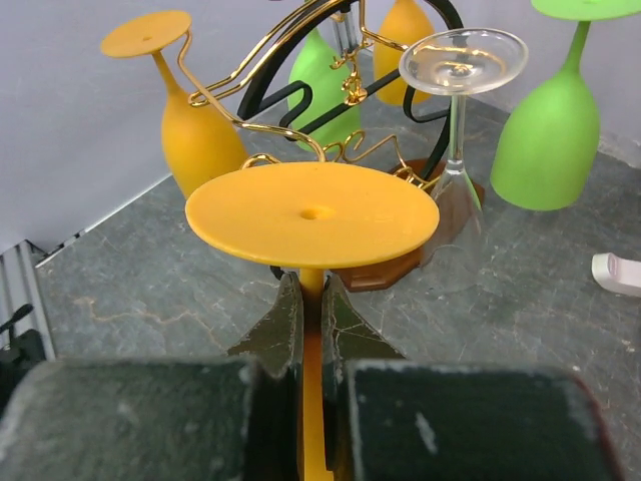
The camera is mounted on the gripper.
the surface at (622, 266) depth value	0.379 metres.
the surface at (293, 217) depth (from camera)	0.115 metres.
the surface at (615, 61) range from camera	0.424 metres.
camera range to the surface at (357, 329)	0.092 metres.
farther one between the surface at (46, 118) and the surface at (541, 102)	The surface at (46, 118).
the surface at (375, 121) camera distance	0.634 metres.
